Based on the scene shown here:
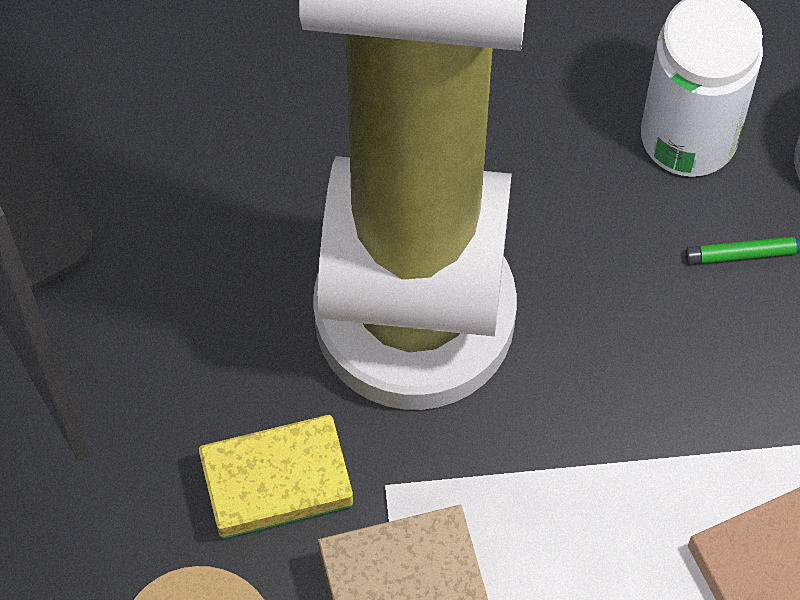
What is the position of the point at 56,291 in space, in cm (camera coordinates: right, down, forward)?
(-22.2, -0.5, 159.4)

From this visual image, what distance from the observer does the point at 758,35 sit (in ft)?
4.945

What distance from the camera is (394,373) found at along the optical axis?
153.4 cm

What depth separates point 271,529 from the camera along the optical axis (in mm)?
1531

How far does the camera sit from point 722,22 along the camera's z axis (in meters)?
1.511

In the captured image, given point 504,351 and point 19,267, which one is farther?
point 504,351

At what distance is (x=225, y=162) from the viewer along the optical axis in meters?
1.630

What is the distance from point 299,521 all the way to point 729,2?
41.7 cm

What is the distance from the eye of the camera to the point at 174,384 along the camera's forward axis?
1.569m

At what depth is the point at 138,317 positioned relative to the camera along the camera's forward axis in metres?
1.587

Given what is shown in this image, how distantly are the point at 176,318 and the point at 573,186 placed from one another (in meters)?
0.275

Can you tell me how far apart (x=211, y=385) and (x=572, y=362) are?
231mm

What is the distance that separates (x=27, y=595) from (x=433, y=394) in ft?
0.916

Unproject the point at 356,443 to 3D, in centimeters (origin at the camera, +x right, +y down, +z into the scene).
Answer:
(-2.7, 9.0, 155.3)

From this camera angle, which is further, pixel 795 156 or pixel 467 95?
pixel 795 156

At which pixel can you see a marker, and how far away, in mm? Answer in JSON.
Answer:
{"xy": [742, 250], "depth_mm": 1593}

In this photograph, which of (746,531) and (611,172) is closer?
(746,531)

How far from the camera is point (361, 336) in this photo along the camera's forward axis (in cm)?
154.4
